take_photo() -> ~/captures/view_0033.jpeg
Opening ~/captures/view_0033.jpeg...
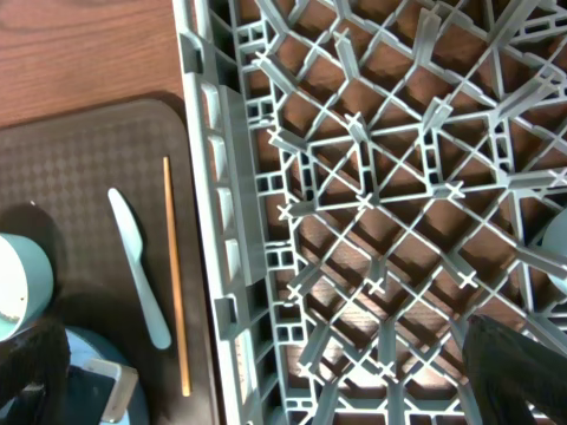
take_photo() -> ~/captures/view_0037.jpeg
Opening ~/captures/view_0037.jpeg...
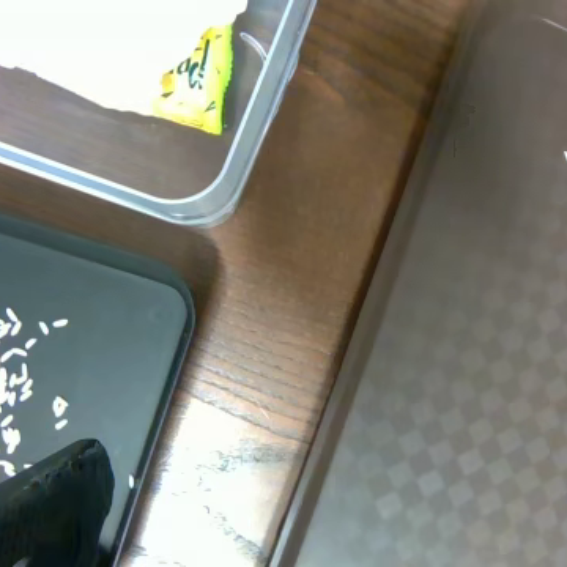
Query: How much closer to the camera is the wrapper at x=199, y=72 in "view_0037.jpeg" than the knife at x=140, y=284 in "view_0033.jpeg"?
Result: 0.147 metres
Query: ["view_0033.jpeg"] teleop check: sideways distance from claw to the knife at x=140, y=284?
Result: left 0.132 metres
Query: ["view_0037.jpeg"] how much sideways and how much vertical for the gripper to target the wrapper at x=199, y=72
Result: left 0.072 metres, up 0.056 metres
